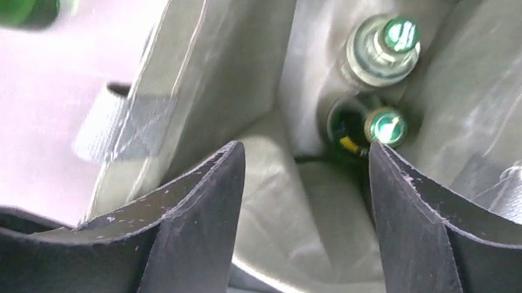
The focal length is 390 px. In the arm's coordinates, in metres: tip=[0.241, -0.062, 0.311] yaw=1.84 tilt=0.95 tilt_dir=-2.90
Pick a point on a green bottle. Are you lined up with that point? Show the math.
Green bottle: at (30, 4)
Spot straight below the gripper: (299, 135)
Error right in the image ≈ -0.282 m
Error up in the image ≈ 0.134 m
Image right, in the arm's axes = (cos(yaw), sin(yaw)) = (cos(1.84), sin(1.84)) = (-0.266, 0.964)
Image up, in the arm's axes = (-sin(yaw), cos(yaw)) = (-0.964, -0.266)
Move = error right × image right + error up × image up = -0.282 × (-0.266, 0.964) + 0.134 × (-0.964, -0.266) = (-0.054, -0.307) m
New position = tip + move = (0.241, -0.062) + (-0.054, -0.307) = (0.187, -0.369) m
Distance to move = √((-0.054)² + (-0.307)²) = 0.312 m
Lined up (within 0.02 m)? 0.312 ≥ 0.02, so no
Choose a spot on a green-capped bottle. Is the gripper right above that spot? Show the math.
Green-capped bottle: at (383, 48)
Spot straight below the gripper: (299, 135)
Error right in the image ≈ 0.064 m
Error up in the image ≈ 0.071 m
Image right, in the arm's axes = (cos(yaw), sin(yaw)) = (cos(1.84), sin(1.84)) = (-0.266, 0.964)
Image up, in the arm's axes = (-sin(yaw), cos(yaw)) = (-0.964, -0.266)
Move = error right × image right + error up × image up = 0.064 × (-0.266, 0.964) + 0.071 × (-0.964, -0.266) = (-0.085, 0.043) m
New position = tip + move = (0.241, -0.062) + (-0.085, 0.043) = (0.156, -0.019) m
Distance to move = √((-0.085)² + 0.043²) = 0.095 m
Lined up (within 0.02 m)? 0.095 ≥ 0.02, so no
